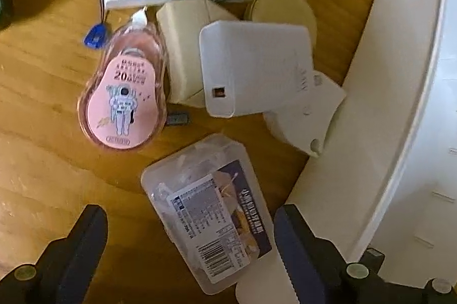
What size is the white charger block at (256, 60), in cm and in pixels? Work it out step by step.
Actual size: about 4.3 cm
Opposite edges: (253, 22), (261, 112)
Size in pixels = sqrt((261 - 253)^2 + (112 - 22)^2) = 90 px
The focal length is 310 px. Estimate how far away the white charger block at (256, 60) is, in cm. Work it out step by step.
Depth = focal length * actual size / size in pixels = 310 * 4.3 / 90 = 14.8 cm
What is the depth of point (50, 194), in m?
0.169
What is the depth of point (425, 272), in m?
0.245
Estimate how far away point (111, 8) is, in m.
0.154
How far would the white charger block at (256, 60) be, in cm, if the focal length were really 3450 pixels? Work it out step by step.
Depth = focal length * actual size / size in pixels = 3450 * 4.3 / 90 = 164.8 cm
